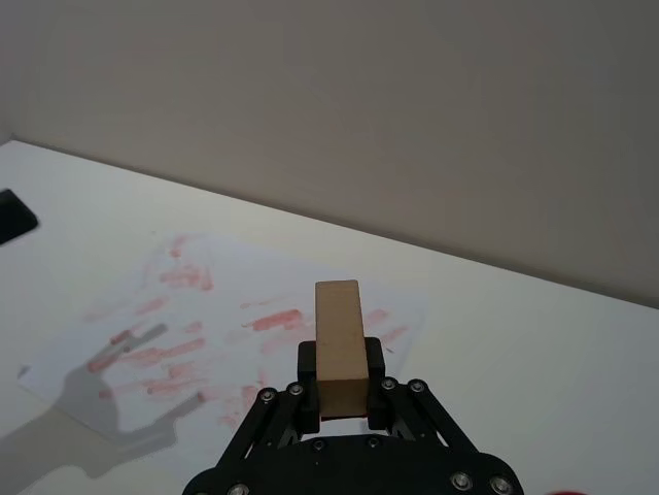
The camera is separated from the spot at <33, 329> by 41.2 cm.
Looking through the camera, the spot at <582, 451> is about 30.9 cm away.
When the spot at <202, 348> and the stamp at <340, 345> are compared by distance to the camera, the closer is the stamp at <340, 345>.
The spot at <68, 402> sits 34.8 cm from the camera.
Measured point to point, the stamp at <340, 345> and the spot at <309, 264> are 27.3 cm apart.
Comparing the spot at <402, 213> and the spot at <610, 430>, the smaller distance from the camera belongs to the spot at <610, 430>.
